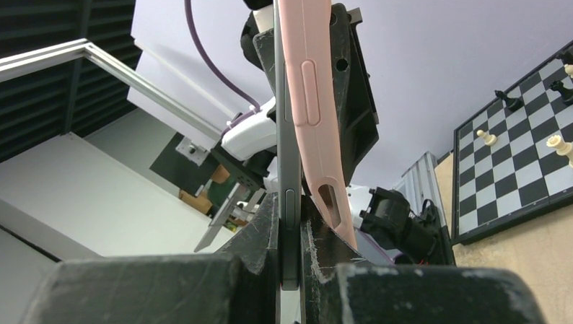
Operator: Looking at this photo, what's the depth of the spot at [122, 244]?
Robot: From the lens, the spot at [122, 244] is about 261.7 cm away.
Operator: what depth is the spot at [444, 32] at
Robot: From the viewpoint of this photo, the spot at [444, 32] is 62.6 cm away.
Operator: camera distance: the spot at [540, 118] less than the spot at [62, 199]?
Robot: Yes.
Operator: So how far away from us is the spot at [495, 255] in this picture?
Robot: Seen from the camera, the spot at [495, 255] lies at a depth of 43.7 cm.
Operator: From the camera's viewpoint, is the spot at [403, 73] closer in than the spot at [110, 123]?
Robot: Yes.
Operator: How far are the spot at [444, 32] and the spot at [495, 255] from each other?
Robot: The real-world distance between the spot at [444, 32] and the spot at [495, 255] is approximately 44.1 cm.
